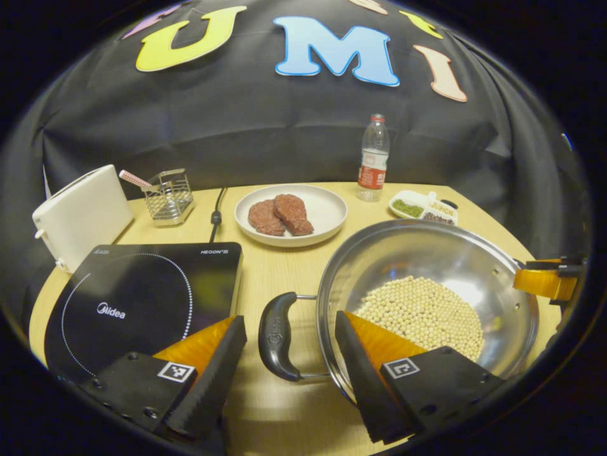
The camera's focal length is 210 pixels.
### camera to the white plate near 329,212 distance pls
Measure in centimetres. Just the number.
40.5

### Find the distance between the steel pot near 437,253 and the camera. Measure in centimetres. Just the number.
24.1

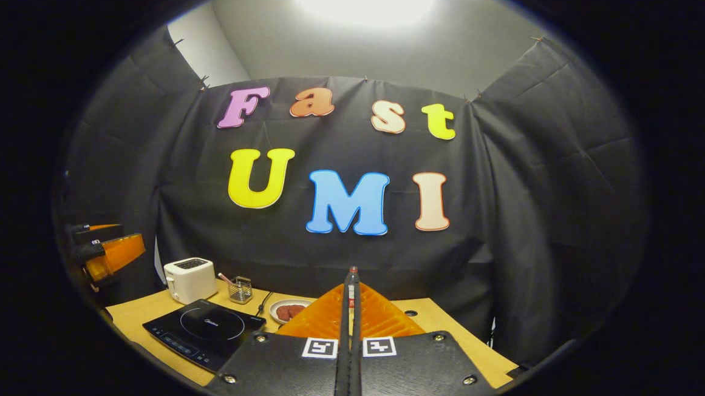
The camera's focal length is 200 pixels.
### camera to the holder near 239,290 distance pls
Measure in centimetres. Just the number.
57.7

### Find the distance between point 312,194 and the camera. Measure in centimetres. Just the number.
82.6

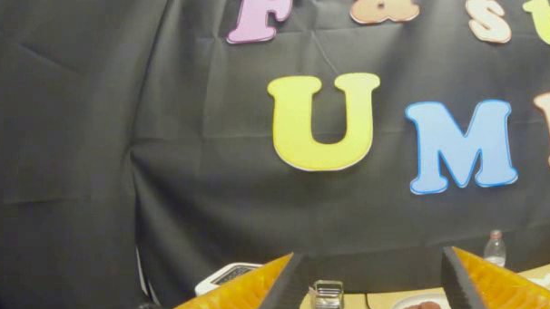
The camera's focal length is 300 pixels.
### camera to point 240,125 distance pls
Measure in centimetres. Just the number.
93.4

### Find the distance between point 146,87 and the camera. Measure in centimetres. Just the number.
103.3

